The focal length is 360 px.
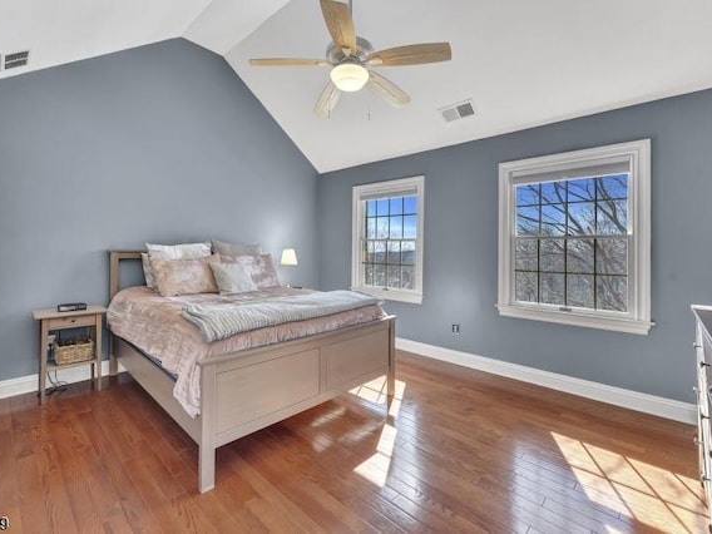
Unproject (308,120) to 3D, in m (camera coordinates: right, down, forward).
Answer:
(-0.61, -1.86, 4.56)

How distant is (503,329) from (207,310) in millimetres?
2859

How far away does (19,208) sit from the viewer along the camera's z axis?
114 inches

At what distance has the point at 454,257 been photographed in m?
4.06

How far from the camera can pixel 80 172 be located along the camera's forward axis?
3.23 meters

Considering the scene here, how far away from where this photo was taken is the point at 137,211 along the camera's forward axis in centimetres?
361

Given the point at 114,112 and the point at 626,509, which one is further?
the point at 114,112

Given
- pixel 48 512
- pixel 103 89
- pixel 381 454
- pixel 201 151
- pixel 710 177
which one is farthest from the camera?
pixel 201 151

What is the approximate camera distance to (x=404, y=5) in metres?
2.82

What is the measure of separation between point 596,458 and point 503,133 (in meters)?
2.88

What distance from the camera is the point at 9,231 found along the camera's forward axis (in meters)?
2.86

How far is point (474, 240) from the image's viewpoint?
3.90m

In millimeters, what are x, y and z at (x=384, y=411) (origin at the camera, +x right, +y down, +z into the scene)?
(213, 1128, 2806)

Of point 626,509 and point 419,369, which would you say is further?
point 419,369

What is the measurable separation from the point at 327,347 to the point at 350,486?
89 centimetres

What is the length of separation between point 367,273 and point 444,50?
10.5 feet

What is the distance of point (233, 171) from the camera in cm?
443

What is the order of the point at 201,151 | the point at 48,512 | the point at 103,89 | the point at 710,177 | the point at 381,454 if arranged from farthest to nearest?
the point at 201,151 → the point at 103,89 → the point at 710,177 → the point at 381,454 → the point at 48,512

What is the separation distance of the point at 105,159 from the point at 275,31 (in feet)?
6.81

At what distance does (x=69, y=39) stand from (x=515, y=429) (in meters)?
4.34

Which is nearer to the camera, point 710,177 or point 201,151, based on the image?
point 710,177

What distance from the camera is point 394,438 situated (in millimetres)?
2412

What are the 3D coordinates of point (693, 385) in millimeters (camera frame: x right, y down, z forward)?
(2490, 876, 2756)
